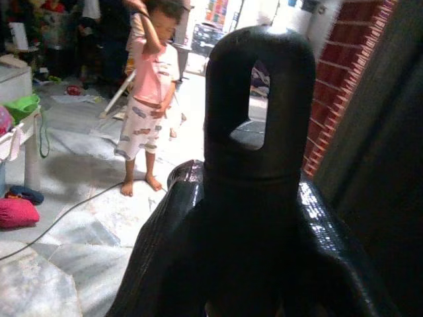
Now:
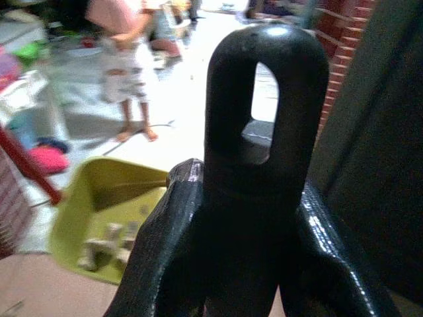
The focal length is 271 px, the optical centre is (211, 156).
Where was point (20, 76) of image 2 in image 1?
[10, 129]
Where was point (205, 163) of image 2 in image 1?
on the gripper
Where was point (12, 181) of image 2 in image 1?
out of view
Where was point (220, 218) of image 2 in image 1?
on the gripper
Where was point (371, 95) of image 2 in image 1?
[340, 185]
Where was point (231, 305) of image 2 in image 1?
on the gripper
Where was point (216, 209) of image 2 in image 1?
on the gripper
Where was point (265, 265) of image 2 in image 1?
on the gripper
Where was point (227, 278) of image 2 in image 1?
on the gripper
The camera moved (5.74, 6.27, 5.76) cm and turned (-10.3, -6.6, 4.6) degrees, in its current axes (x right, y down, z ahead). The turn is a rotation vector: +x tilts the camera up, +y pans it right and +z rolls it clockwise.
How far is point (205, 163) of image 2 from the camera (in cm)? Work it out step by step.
In image 1: it moves with the camera, so can't triangulate
Depth ≈ 6.4 cm
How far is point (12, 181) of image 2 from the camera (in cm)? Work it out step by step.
In image 1: out of view, so can't triangulate
Depth ≈ 87.4 cm
